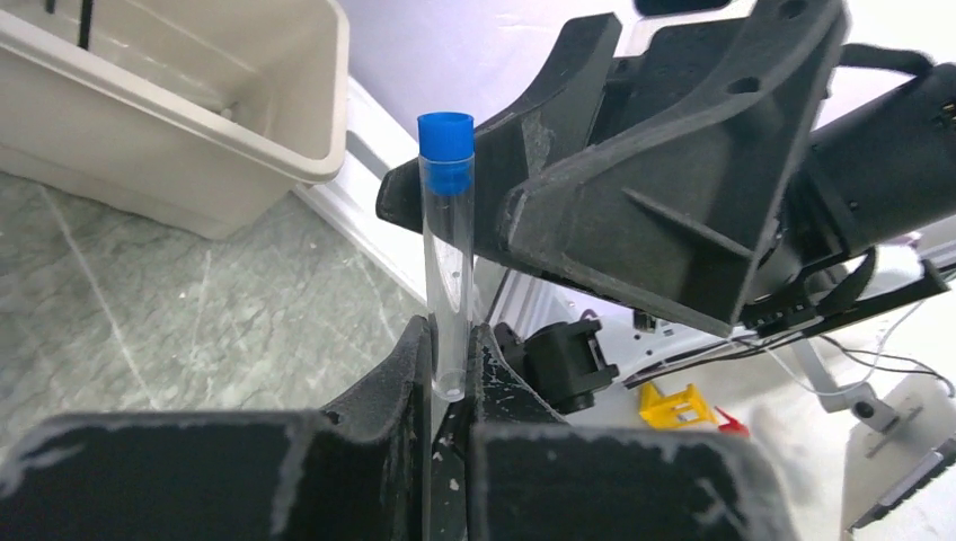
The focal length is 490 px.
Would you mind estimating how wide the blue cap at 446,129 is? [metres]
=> 0.012 m
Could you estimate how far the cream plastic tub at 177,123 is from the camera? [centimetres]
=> 26.4 cm
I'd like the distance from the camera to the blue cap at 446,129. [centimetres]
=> 10.2 cm
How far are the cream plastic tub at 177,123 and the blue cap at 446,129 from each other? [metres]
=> 0.232 m
